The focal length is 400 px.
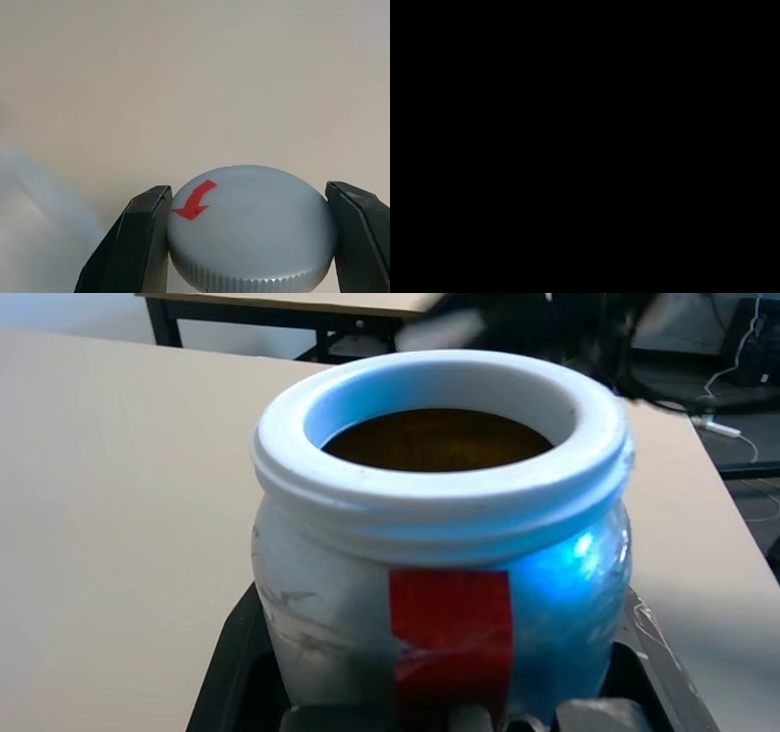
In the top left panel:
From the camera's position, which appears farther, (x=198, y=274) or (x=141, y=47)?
(x=141, y=47)

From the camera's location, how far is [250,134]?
36.3 centimetres

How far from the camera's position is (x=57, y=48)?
1.482ft

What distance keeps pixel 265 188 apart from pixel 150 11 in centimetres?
43.3

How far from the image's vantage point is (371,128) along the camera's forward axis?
0.37 m

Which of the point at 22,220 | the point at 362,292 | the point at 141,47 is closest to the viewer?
the point at 362,292

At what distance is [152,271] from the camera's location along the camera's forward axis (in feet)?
0.30

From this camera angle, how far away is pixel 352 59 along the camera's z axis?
44.6cm

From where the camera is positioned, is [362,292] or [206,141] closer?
[362,292]

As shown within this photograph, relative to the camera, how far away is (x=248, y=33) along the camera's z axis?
1.567 ft

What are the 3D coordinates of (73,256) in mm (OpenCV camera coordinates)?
(-87, 79, 281)

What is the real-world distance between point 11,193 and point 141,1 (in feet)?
1.03

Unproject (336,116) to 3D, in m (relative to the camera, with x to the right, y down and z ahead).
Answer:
(0.138, -0.029, 0.382)

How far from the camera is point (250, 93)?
0.40m

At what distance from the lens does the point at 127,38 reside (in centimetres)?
46.6

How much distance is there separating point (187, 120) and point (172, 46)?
0.12 meters

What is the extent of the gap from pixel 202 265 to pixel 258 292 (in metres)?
0.02

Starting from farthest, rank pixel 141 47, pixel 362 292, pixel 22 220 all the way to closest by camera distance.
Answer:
pixel 141 47, pixel 22 220, pixel 362 292

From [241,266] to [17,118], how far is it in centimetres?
33.3

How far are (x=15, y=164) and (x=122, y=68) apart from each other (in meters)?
0.15

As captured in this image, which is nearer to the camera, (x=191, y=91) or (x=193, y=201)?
(x=193, y=201)

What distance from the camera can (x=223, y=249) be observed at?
103mm

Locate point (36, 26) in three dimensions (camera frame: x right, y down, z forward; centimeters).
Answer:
(-18.5, -14.0, 48.1)
